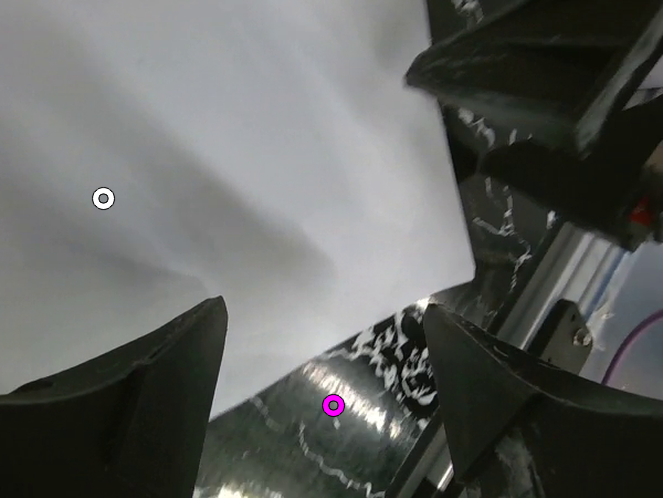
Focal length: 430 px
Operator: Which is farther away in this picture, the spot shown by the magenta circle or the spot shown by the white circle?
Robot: the spot shown by the magenta circle
